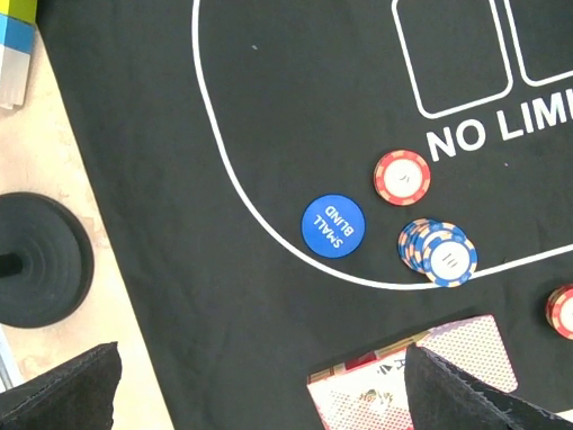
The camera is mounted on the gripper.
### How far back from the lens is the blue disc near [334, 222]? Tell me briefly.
The depth of the blue disc near [334, 222] is 37.4 cm.

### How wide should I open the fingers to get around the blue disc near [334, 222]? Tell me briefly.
The physical width of the blue disc near [334, 222] comes out to 4.8 cm.

